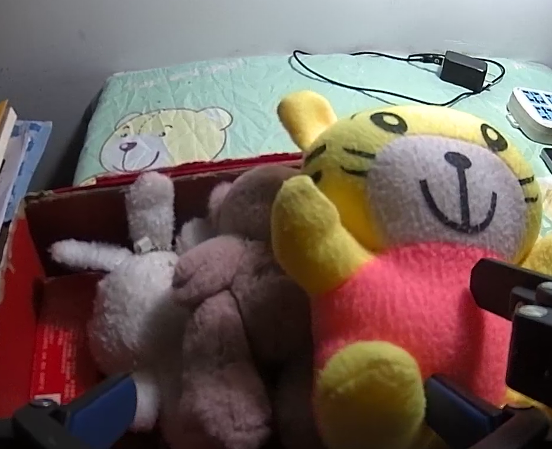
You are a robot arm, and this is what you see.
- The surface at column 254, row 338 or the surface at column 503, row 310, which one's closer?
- The surface at column 503, row 310.
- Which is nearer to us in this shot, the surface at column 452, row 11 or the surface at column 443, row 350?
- The surface at column 443, row 350.
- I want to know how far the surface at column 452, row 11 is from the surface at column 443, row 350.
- Approx. 640 mm.
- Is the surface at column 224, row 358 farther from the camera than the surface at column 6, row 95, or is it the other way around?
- The surface at column 6, row 95.
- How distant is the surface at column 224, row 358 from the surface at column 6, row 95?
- Approx. 628 mm.
